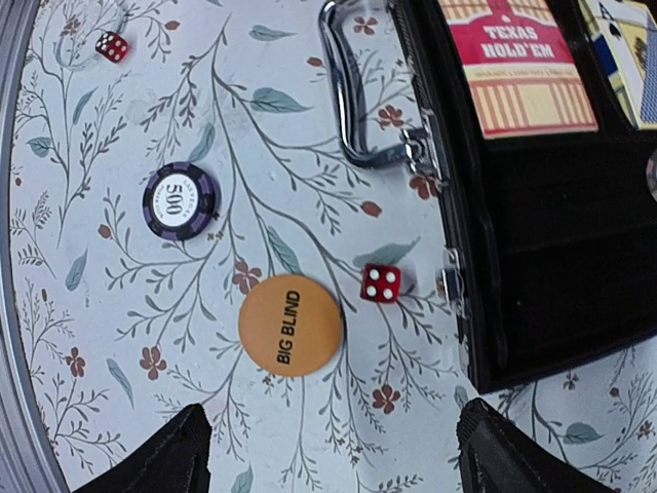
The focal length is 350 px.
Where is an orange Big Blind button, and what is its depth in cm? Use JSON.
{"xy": [291, 320], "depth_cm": 15.7}
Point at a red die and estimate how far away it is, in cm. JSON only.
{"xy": [382, 279], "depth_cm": 14.3}
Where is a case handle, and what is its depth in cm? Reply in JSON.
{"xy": [345, 82], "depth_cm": 15.5}
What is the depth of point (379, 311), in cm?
15.7
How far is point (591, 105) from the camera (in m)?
0.129
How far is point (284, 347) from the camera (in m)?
0.156
